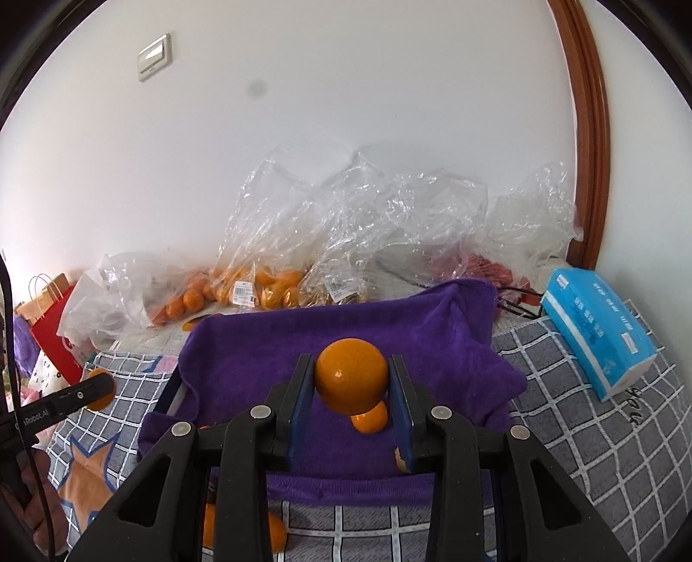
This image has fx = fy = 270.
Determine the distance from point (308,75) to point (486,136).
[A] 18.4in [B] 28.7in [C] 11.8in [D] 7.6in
[C]
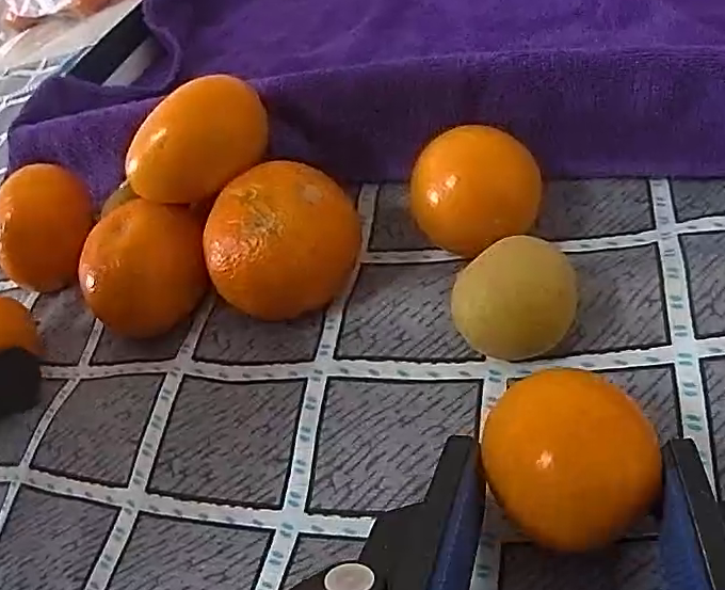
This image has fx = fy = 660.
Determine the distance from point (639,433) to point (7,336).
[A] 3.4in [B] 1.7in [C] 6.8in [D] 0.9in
[C]
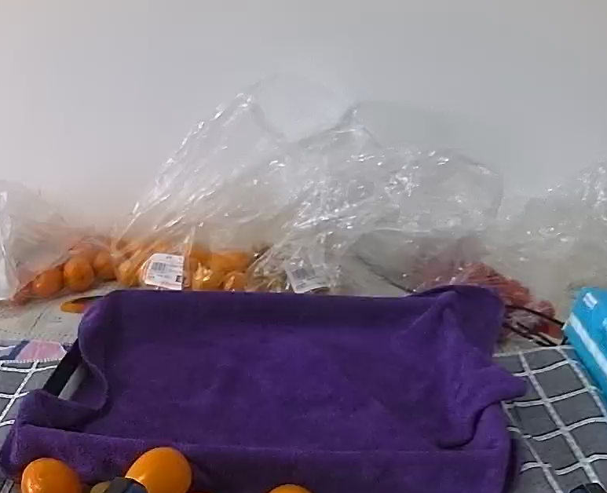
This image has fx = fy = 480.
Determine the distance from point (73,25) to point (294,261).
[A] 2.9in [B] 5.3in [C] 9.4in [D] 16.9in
[D]
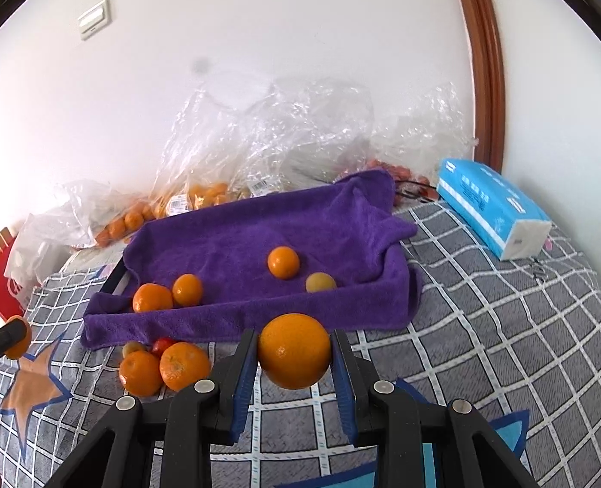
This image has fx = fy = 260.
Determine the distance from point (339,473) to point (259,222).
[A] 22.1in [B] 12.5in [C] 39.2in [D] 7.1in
[B]
